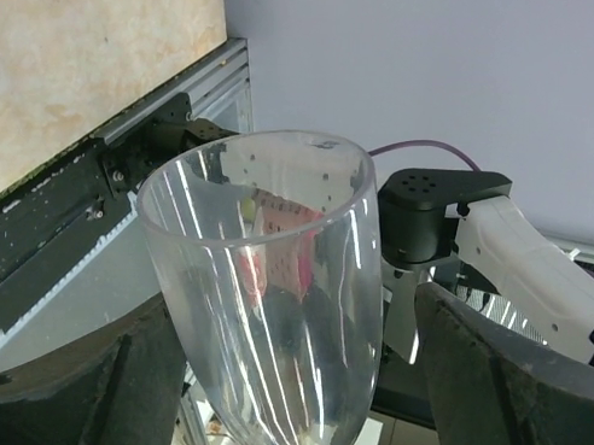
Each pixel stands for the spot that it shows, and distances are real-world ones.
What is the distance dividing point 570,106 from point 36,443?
833 mm

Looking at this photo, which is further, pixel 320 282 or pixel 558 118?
pixel 558 118

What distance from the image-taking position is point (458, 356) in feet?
0.348

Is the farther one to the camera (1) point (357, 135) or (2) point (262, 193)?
(1) point (357, 135)

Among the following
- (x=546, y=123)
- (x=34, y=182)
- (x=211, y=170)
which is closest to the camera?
(x=211, y=170)

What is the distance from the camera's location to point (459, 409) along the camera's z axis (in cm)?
10.6

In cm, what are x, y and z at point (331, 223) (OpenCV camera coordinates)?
(0.7, 0.0, 9.3)

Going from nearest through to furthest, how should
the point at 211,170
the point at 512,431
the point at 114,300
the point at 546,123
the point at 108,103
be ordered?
1. the point at 512,431
2. the point at 211,170
3. the point at 108,103
4. the point at 114,300
5. the point at 546,123

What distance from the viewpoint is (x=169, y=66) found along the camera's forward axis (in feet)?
2.186

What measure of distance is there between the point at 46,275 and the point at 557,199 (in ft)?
2.629

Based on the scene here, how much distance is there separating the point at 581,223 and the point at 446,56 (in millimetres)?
390

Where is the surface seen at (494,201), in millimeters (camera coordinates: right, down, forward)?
(195, -20, 463)

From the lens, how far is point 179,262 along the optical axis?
0.095 metres

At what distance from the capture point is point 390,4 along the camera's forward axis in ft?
2.397

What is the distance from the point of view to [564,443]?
62 millimetres

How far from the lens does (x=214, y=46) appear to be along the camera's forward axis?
0.770 meters

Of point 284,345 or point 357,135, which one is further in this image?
point 357,135

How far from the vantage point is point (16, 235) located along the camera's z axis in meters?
0.477

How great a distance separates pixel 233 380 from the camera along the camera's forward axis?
0.370ft

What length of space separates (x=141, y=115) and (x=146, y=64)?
0.067 meters

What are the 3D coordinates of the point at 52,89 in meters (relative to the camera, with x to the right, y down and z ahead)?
(-0.251, -0.136, 0.485)

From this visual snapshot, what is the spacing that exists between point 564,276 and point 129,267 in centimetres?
54.2

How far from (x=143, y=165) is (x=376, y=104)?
424mm
